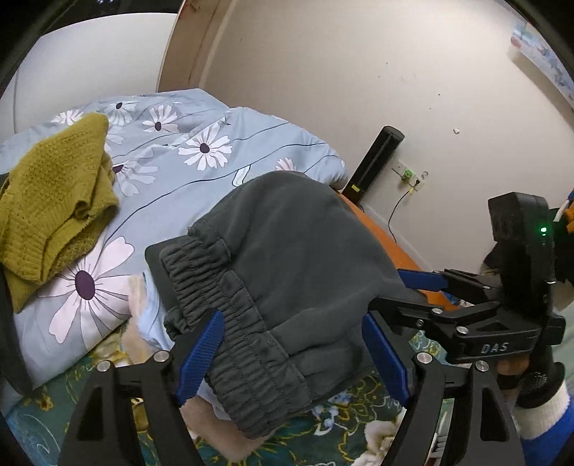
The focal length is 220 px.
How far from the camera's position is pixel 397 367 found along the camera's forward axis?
65 mm

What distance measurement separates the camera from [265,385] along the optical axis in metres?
0.091

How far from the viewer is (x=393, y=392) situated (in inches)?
2.39

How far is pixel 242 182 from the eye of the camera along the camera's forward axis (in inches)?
16.11

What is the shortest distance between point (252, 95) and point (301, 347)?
269.2 centimetres

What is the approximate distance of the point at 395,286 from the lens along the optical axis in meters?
0.145

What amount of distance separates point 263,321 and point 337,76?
1995 millimetres

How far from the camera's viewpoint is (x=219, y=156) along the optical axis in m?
0.431

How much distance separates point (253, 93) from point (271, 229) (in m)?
2.605

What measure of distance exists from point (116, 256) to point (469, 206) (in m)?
1.840

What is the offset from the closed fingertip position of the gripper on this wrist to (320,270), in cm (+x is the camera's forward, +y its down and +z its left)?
(0.7, -2.2, -2.0)

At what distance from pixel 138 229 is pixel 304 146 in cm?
44.1

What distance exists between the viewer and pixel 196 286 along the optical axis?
10.7 centimetres

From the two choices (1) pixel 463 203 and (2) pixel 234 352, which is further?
(1) pixel 463 203

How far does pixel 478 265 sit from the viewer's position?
127.0 centimetres

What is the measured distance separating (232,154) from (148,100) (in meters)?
0.495

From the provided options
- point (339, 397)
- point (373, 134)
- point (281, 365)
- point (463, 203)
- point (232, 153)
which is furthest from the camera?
point (373, 134)

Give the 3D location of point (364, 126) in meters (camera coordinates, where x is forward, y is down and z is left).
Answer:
(1.485, -0.991, -0.595)

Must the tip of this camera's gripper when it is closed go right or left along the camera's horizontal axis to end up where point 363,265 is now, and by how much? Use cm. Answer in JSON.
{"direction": "right", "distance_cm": 5.1}

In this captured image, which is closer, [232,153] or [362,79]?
[232,153]

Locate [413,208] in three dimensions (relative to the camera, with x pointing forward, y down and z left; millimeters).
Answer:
(1526, -335, -970)

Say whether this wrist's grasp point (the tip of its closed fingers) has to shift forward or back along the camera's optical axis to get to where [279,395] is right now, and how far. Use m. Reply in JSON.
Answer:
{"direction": "back", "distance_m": 0.040}

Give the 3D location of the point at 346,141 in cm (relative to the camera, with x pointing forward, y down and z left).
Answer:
(166.4, -92.6, -47.5)

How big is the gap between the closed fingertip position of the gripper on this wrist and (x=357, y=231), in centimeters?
7.4

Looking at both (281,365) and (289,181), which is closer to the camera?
(281,365)

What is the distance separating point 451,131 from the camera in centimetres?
104.6

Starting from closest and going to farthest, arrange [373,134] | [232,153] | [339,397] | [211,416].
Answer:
[211,416] → [339,397] → [232,153] → [373,134]
